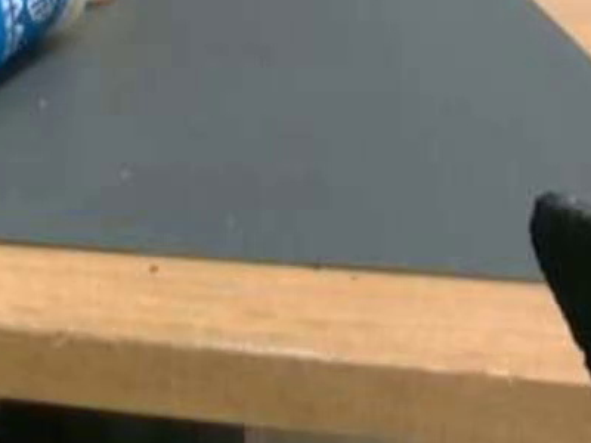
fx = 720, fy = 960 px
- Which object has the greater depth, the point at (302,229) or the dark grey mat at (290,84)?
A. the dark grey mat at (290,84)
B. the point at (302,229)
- A.
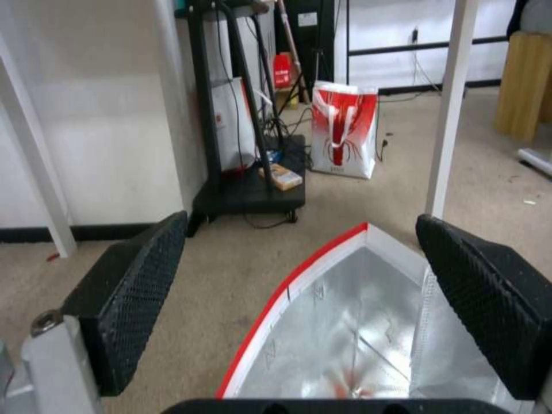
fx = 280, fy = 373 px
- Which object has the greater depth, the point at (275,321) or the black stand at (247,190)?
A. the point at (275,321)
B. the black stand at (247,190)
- B.
